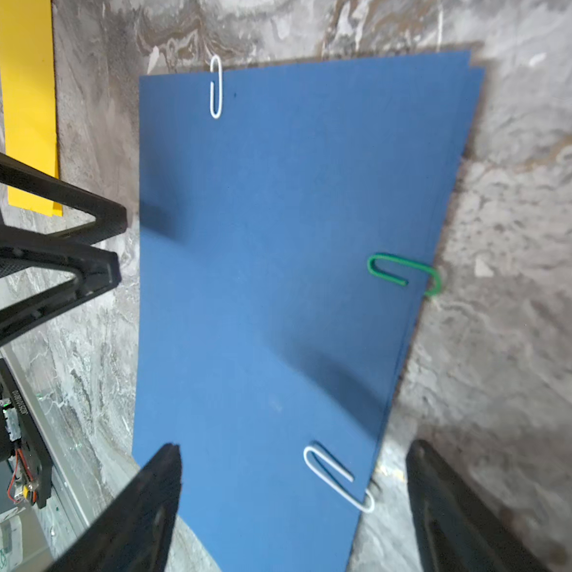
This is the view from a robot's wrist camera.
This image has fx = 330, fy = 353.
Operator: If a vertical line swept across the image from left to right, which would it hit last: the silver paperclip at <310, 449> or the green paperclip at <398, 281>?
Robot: the green paperclip
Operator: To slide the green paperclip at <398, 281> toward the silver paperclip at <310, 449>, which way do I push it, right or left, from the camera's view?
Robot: left
